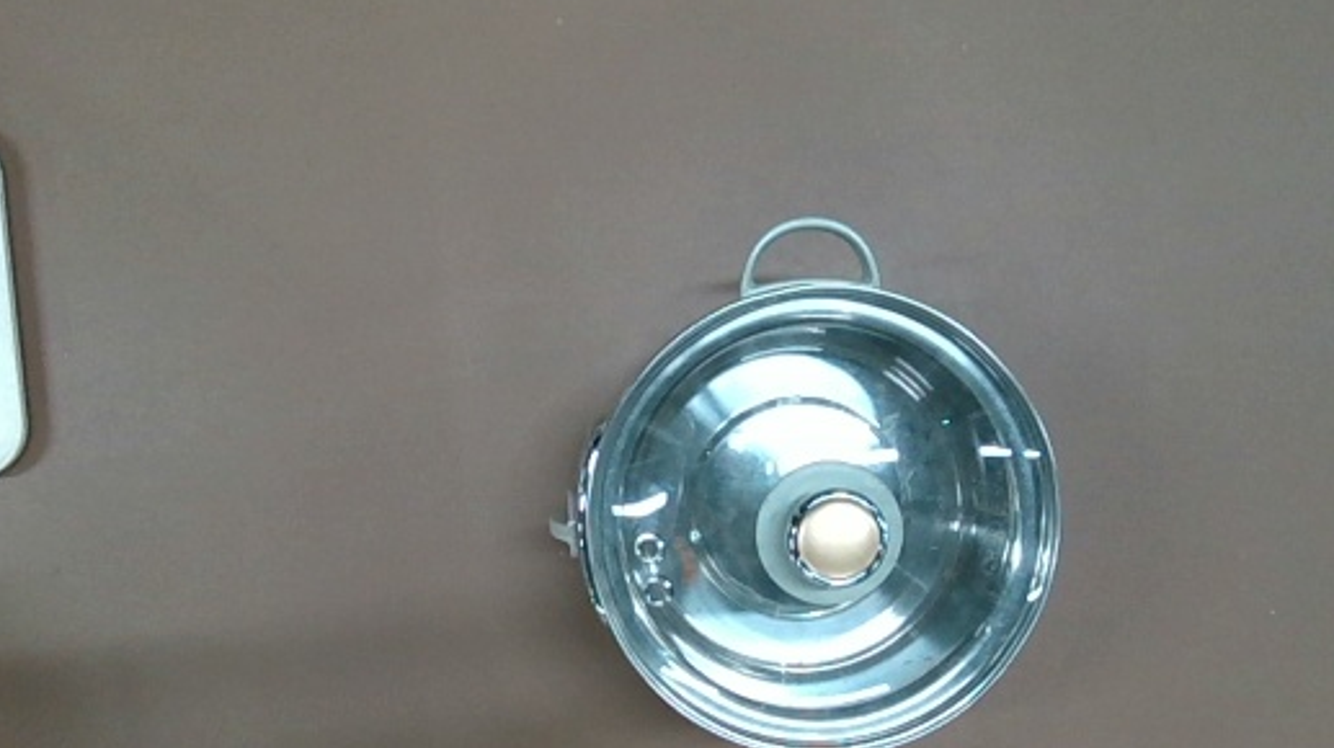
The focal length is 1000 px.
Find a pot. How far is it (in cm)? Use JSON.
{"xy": [811, 524], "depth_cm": 46.2}
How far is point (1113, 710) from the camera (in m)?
0.651
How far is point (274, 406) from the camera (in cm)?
63.0
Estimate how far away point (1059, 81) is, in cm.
61.7
